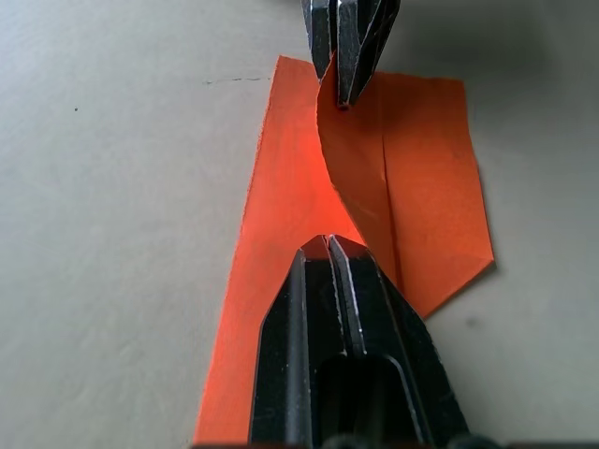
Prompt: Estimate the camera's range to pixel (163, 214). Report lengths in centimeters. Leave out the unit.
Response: 10.9

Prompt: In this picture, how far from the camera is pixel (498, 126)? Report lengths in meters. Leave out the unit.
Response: 0.139

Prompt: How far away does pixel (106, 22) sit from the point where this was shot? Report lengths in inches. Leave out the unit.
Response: 6.1

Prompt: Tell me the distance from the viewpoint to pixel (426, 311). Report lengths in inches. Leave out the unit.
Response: 4.0

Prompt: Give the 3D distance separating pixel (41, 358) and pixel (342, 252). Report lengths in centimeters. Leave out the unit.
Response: 7.6

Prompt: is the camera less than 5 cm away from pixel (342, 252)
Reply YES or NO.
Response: NO

